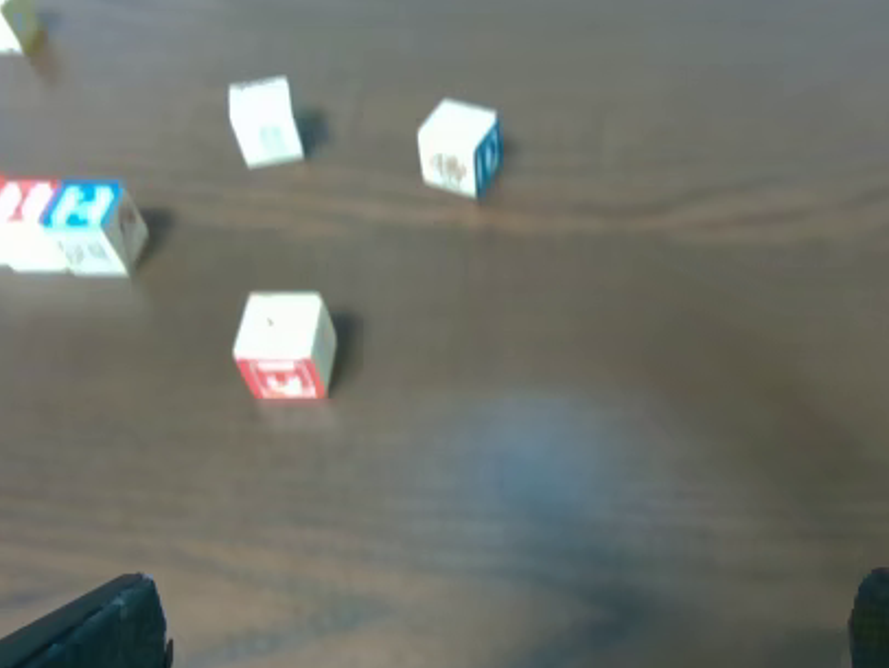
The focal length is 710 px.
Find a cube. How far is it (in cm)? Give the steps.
Position in the image: (263, 110)
Edges: (254, 82), (273, 163)
Apparent size = sqrt((273 - 254)^2 + (163 - 82)^2) = 83 px
Real size ≈ 4.2 cm
Distance from the camera = focal length * real size / apparent size = 710 * 4.2 / 83 = 35.9 cm
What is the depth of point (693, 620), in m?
0.234
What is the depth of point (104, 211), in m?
0.316
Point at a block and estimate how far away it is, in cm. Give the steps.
Position in the image: (287, 340)
Edges: (285, 292), (285, 397)
Apparent size = 397 - 292 = 105 px
Real size ≈ 4.2 cm
Distance from the camera = focal length * real size / apparent size = 710 * 4.2 / 105 = 28.4 cm
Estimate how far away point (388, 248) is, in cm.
34.1
